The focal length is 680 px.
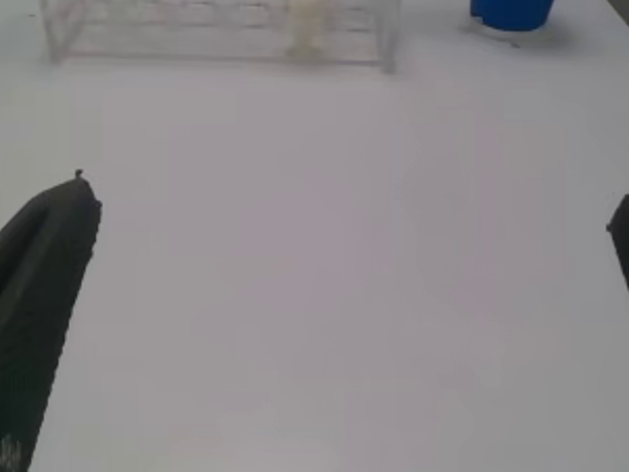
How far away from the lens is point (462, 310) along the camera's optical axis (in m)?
0.305

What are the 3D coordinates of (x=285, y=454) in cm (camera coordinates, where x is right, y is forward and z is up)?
(-1.1, 24.6, -8.0)

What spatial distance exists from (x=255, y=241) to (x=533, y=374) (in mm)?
142

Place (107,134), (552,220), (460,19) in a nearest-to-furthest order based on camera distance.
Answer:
(552,220) → (107,134) → (460,19)

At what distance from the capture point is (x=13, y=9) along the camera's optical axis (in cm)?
52.3

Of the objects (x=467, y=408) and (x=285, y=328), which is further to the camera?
(x=285, y=328)

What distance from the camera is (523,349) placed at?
28.9 cm

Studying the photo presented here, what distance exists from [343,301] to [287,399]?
59 millimetres

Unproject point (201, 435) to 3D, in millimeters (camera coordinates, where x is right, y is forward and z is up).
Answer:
(-42, 250, -74)

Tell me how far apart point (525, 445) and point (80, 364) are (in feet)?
0.580

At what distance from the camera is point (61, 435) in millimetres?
248

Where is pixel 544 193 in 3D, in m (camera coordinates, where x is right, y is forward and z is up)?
(0.125, 0.373, 0.023)

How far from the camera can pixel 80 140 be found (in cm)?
39.3

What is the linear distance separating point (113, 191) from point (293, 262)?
10.9 centimetres

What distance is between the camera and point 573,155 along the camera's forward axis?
0.402 m

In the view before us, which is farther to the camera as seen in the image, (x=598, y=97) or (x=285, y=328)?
(x=598, y=97)

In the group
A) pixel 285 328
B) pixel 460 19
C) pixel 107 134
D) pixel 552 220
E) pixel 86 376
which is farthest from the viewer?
pixel 460 19

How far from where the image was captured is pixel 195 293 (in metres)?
0.305

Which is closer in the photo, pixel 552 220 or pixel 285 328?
pixel 285 328

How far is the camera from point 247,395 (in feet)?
0.869

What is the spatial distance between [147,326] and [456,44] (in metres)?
0.333

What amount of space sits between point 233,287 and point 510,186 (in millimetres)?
168

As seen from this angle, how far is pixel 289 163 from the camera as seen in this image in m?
0.383
